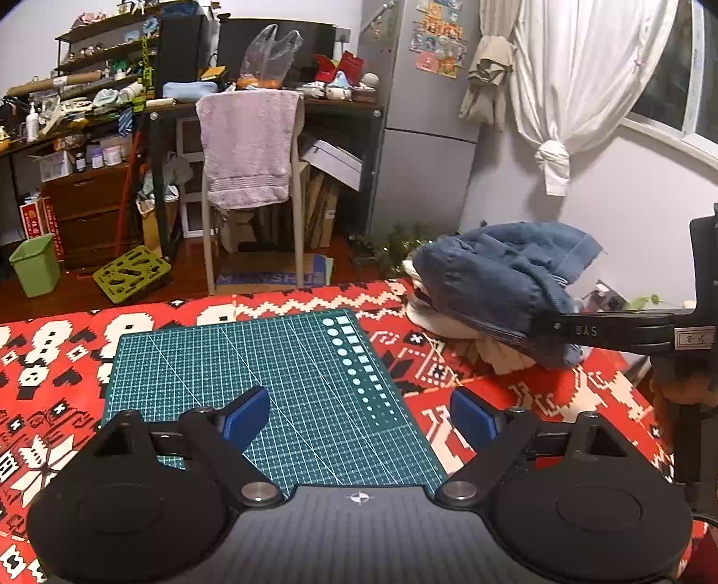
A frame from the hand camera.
Find the real distance, not the image one, between pixel (151, 140) and pixel (443, 98).
a) 4.91m b) 2.47m c) 1.24m d) 9.76m
Answer: c)
How far are pixel (458, 73) and pixel (171, 355) from each other?
a) 1.55m b) 3.25m c) 2.25m
Answer: a)
Tell me how far into the scene pixel (452, 82) sits, measured from the camera.
a) 0.32m b) 2.55m c) 0.64m d) 1.28m
Answer: d)
How far is pixel (151, 140) from me, looking through this camera?
a) 1.08m b) 0.58m
Answer: a)
How far does the camera sit from pixel (443, 98)?
a) 0.59m b) 1.96m c) 0.88m d) 1.32m
Answer: d)
From where this photo was taken, how far away is pixel (416, 187)?
a) 0.81m b) 1.54m
Answer: b)
Less than 0.9m from the camera: is that where pixel (458, 73) is?
a) Yes b) No
Answer: b)
How far into the scene is pixel (339, 137), counting from the camera?
a) 1.46m b) 1.01m
Answer: a)
